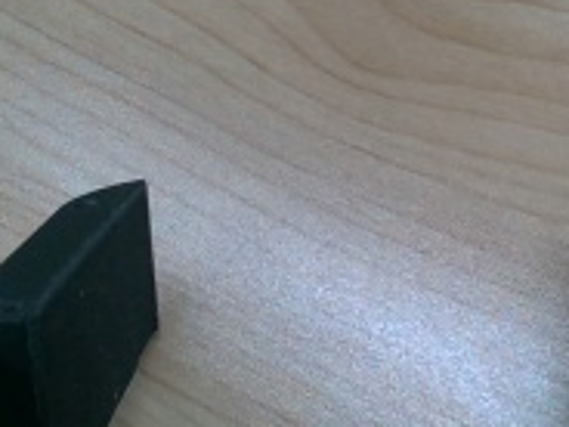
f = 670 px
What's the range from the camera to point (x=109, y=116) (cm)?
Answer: Around 16.4 cm
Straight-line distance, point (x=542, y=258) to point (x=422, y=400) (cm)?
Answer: Around 4.1 cm
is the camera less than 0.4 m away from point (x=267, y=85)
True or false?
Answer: True
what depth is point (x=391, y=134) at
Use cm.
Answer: Around 15.9 cm
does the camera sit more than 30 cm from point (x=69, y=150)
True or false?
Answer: False
